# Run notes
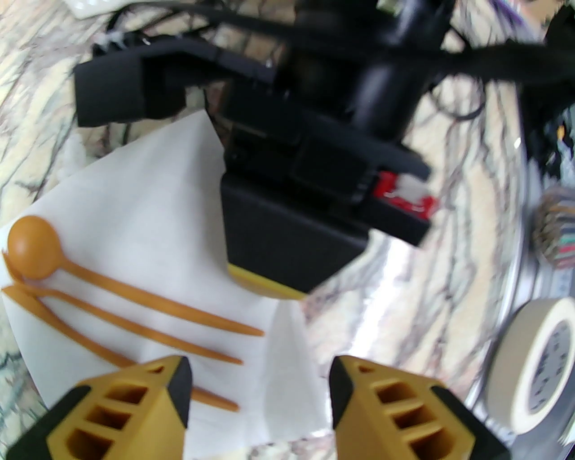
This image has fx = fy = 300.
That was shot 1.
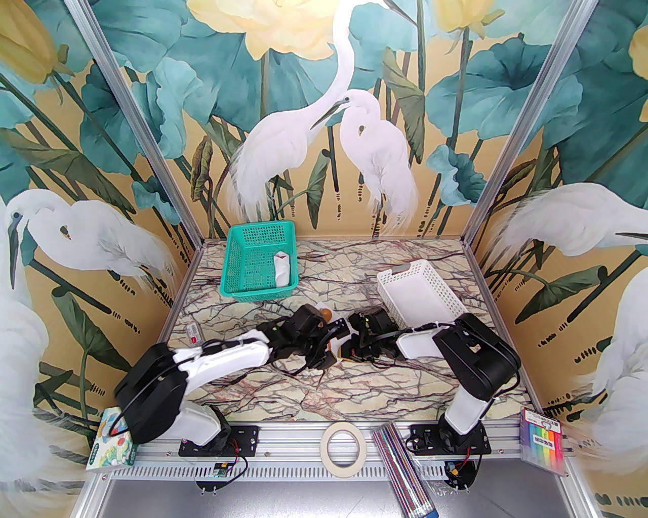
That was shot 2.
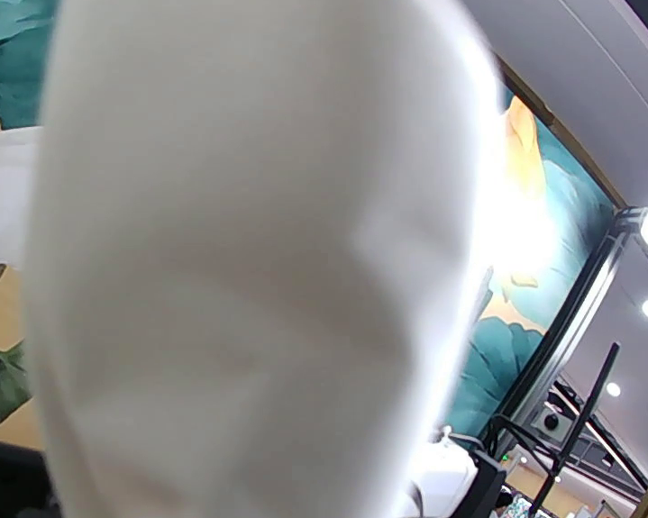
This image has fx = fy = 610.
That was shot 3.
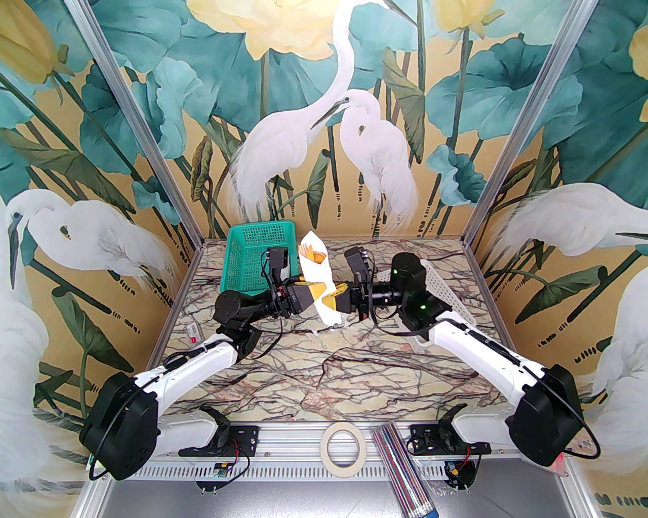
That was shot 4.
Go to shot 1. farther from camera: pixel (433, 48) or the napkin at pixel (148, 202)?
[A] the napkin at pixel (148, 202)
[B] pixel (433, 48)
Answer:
[A]
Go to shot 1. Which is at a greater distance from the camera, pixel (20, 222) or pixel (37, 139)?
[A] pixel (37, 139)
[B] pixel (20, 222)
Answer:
[A]
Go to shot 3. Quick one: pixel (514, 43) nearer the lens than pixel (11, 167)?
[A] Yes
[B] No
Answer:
[B]
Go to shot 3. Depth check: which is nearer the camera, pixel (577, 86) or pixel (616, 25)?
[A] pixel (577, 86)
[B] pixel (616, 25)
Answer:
[B]
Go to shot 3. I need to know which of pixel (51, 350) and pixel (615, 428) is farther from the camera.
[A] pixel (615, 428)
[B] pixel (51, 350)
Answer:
[A]
